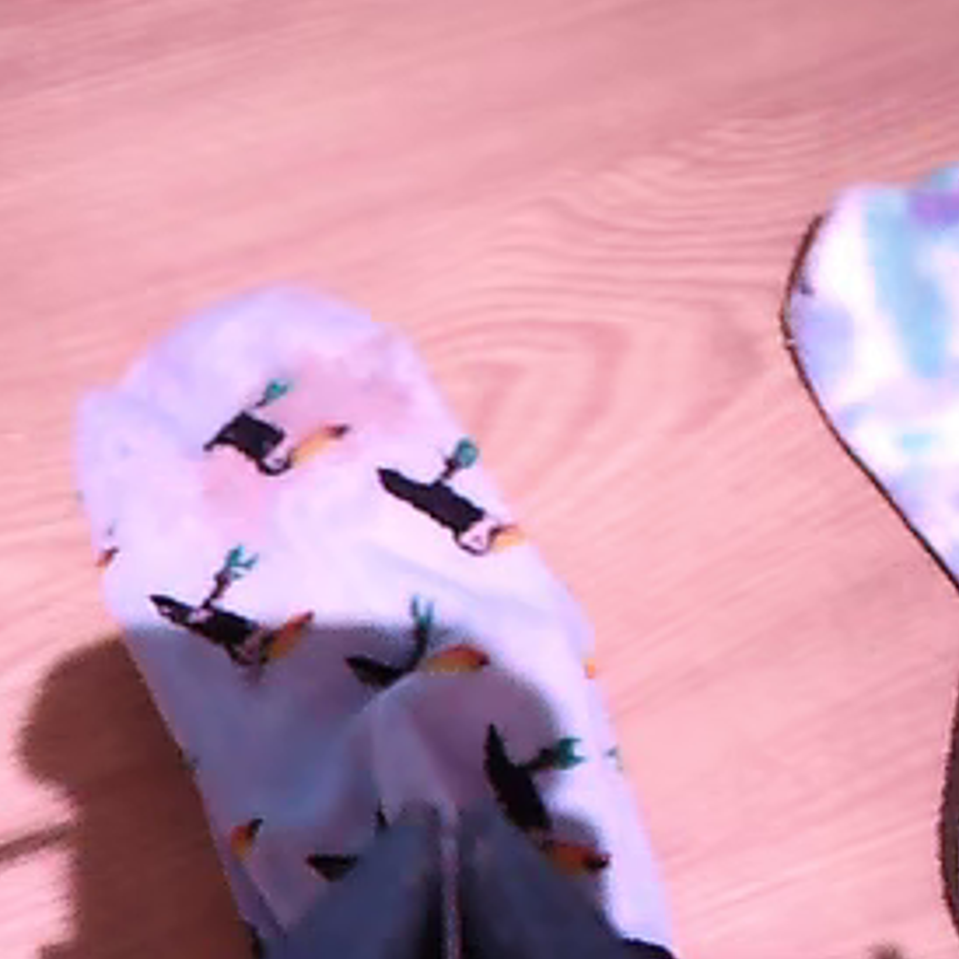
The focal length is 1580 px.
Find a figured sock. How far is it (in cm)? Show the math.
Location: (351, 638)
Edge pixels: (194, 768), (573, 604)
Apparent size = sqrt((573 - 194)^2 + (768 - 604)^2) = 413 px
Real size ≈ 7.6 cm
Depth = focal length * real size / apparent size = 1580 * 7.6 / 413 = 29.1 cm
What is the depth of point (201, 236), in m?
0.36
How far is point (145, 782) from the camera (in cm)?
30.6
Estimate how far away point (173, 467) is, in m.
0.30
